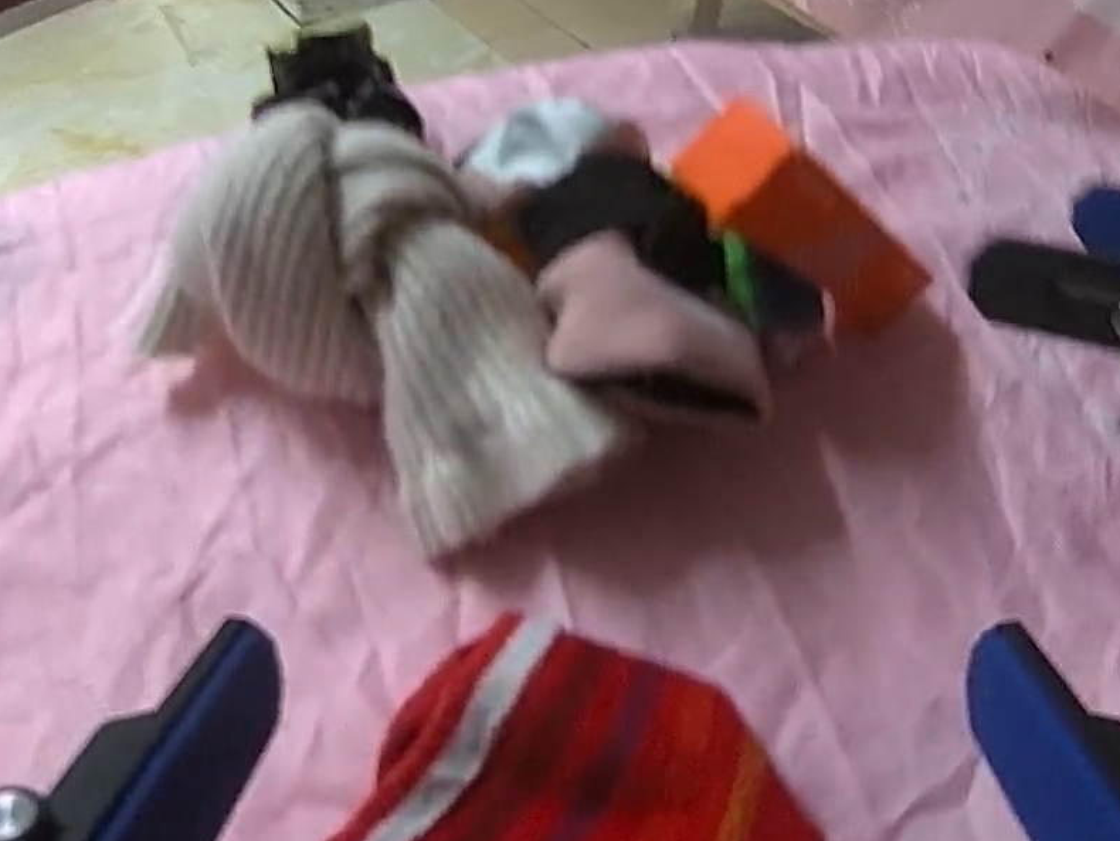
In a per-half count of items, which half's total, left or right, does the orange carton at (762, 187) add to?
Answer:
Right.
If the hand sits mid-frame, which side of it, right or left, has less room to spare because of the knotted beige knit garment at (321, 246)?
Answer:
Left.
